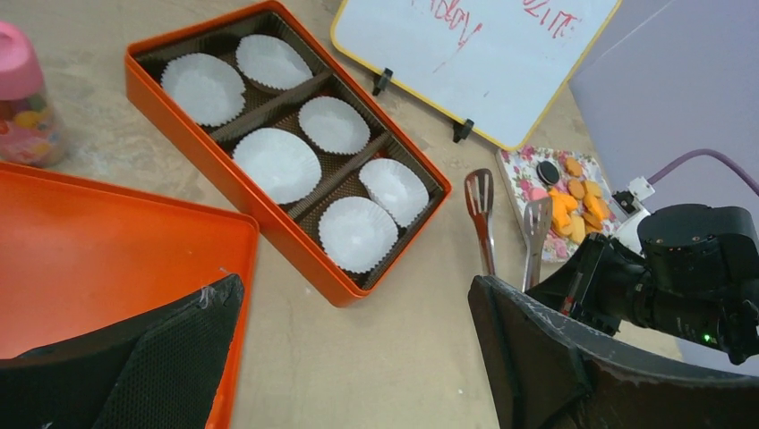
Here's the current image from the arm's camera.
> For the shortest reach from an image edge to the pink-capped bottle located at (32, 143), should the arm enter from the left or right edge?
left
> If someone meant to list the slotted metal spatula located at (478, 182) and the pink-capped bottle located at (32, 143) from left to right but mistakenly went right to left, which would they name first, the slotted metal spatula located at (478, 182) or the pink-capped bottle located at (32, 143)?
the slotted metal spatula
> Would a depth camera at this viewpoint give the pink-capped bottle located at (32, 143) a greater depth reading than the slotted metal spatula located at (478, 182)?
no
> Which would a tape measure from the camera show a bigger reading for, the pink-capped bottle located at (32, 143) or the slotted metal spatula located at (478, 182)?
the slotted metal spatula
